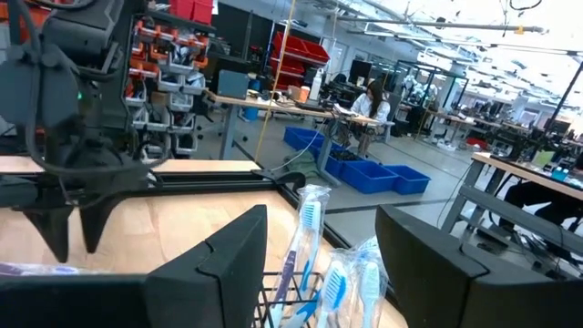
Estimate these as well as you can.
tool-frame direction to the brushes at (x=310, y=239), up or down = Down.
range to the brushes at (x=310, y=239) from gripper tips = 7 inches.
